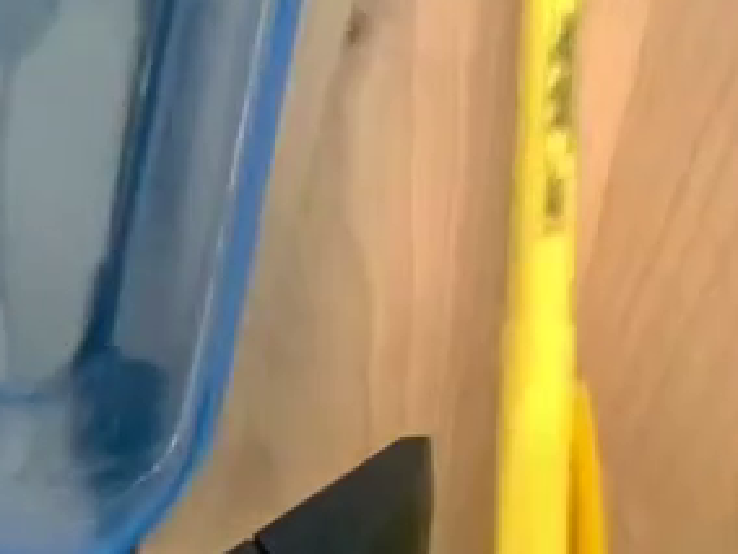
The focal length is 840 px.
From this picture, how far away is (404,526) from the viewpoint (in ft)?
0.29

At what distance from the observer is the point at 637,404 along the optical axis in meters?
0.14

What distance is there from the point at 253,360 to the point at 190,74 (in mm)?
45

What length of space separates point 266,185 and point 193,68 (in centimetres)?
2.1

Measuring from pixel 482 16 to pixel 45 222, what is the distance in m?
0.08

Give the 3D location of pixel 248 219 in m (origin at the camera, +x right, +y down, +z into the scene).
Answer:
(-0.018, -0.009, 0.134)

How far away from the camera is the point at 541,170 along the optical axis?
5.16 inches

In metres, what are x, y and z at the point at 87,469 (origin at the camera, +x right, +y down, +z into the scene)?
(-0.042, 0.029, 0.132)

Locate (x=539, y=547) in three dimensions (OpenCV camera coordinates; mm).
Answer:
(27, 42, 128)

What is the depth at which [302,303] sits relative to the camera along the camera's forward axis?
13.9 centimetres

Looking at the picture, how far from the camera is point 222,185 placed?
0.443 feet

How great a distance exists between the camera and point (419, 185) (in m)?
0.14

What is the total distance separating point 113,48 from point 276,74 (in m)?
0.03

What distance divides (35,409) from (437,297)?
0.211 ft

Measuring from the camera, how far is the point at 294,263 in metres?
0.14

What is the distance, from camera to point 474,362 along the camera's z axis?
137mm

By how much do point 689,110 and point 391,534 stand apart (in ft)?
0.31

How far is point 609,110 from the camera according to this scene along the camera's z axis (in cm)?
14.0
